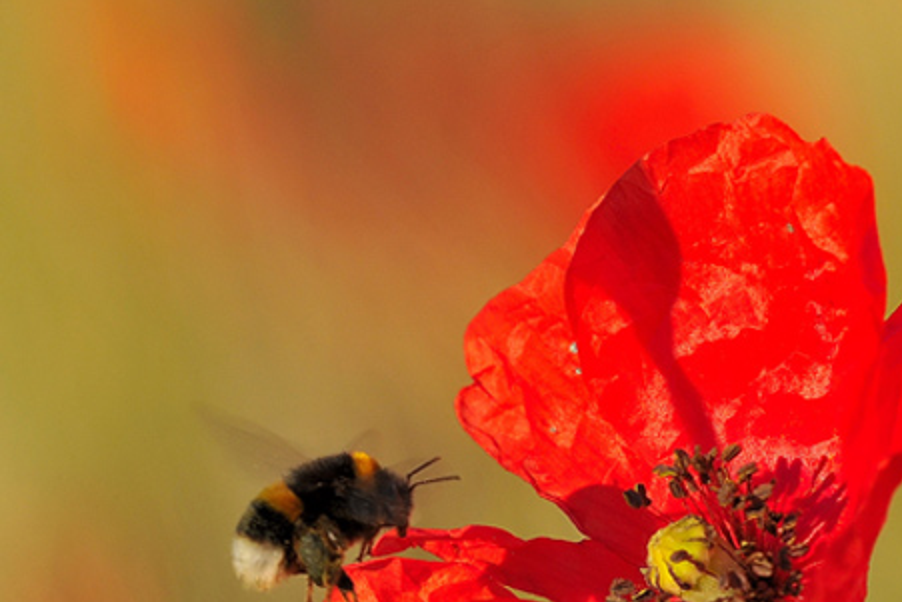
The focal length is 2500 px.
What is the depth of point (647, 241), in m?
0.18
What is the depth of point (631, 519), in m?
0.19
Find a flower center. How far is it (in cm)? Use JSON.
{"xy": [703, 571], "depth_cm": 18.1}
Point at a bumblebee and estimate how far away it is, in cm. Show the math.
Pixel: (323, 519)
Edges: (233, 565), (439, 461)
Apparent size = sqrt((439 - 233)^2 + (565 - 461)^2) = 231 px
True size: about 1.9 cm
Depth = focal length * true size / apparent size = 2500 * 1.9 / 231 = 20.6 cm
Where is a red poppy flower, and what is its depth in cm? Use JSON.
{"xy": [671, 507], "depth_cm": 19.0}
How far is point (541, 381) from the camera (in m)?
0.19
